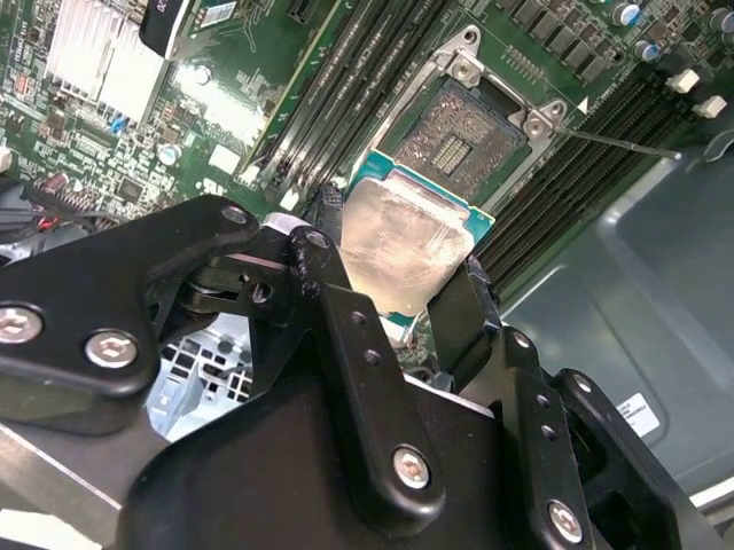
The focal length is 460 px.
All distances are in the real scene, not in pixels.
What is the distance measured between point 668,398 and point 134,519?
0.190m

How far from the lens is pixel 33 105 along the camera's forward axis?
0.723ft

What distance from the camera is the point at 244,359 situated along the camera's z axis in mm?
329

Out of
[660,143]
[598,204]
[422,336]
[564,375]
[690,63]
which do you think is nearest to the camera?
[564,375]

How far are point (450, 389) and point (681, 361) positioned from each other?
0.376 feet

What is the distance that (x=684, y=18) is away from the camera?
0.643 feet

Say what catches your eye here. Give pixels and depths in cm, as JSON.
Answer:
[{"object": "little silver chip", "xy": [407, 229], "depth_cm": 13.9}]

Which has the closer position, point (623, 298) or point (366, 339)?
point (366, 339)

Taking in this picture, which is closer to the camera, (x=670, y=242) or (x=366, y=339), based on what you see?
(x=366, y=339)

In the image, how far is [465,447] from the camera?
0.263ft

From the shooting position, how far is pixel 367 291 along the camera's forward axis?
0.501ft

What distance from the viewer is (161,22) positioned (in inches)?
5.48

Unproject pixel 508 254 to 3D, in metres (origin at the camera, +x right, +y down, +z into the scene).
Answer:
(0.084, -0.011, 0.265)

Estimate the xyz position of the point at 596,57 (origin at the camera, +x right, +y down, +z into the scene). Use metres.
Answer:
(0.104, -0.097, 0.203)

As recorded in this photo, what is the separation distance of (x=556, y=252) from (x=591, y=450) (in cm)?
18.4

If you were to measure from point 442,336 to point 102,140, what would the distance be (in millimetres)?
201

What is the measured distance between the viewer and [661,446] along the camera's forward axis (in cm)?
16.7

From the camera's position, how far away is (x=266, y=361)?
0.102 meters
